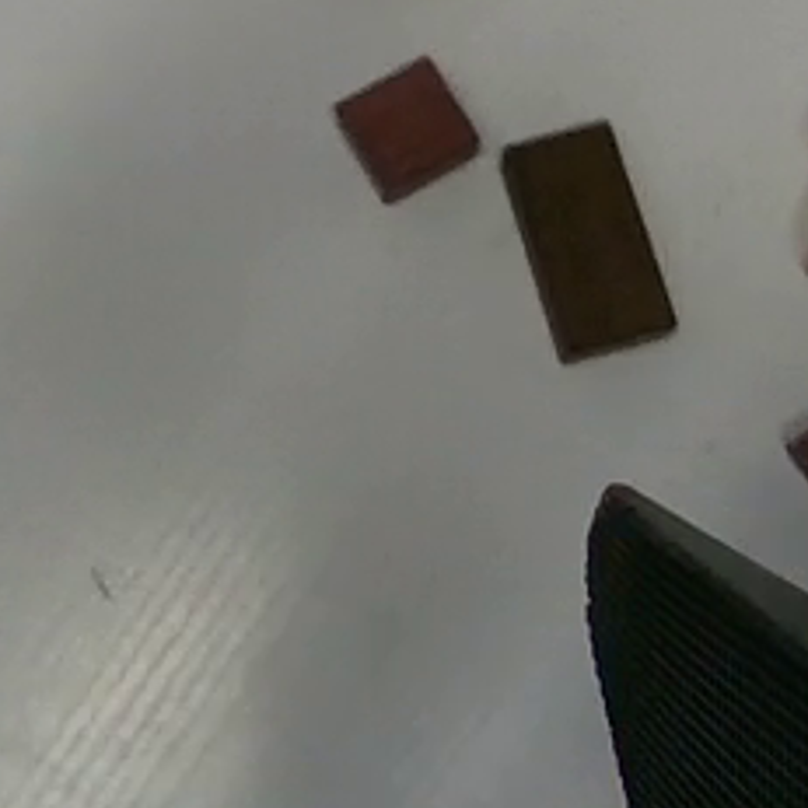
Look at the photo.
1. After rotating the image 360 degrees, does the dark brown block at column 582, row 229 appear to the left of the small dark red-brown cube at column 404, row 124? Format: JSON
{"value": "no"}
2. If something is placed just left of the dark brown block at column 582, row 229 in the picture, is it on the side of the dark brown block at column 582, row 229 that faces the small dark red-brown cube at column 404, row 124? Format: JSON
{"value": "yes"}
